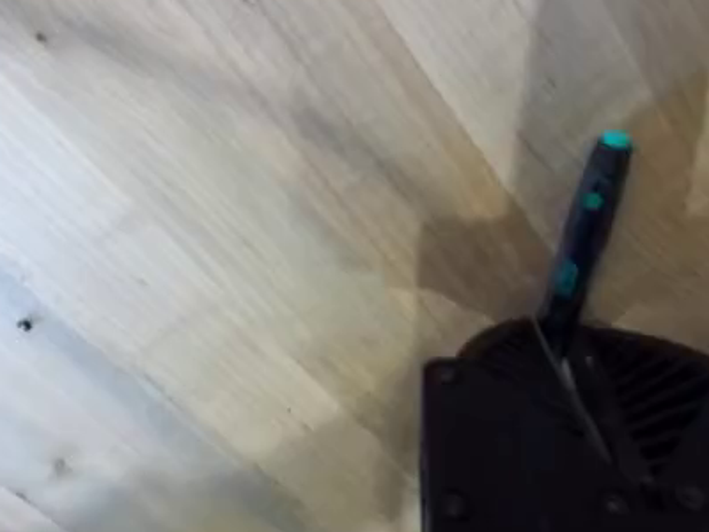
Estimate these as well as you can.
The dark pen at (585, 226) appears at a camera distance of one hundred eighty millimetres.
The distance from the camera to the spot at (259, 179) comes out to one hundred eighty-nine millimetres.
The depth of the spot at (132, 89) is one hundred eighty millimetres.
From the viewpoint of this photo, the spot at (254, 107) is one hundred seventy-nine millimetres away.
Measured from the camera, the spot at (123, 188) is one hundred ninety-five millimetres away.
From the viewpoint of this photo, the spot at (392, 133) is one hundred seventy-eight millimetres away.
The estimated depth of the spot at (29, 110) from the camera is one hundred eighty-seven millimetres.
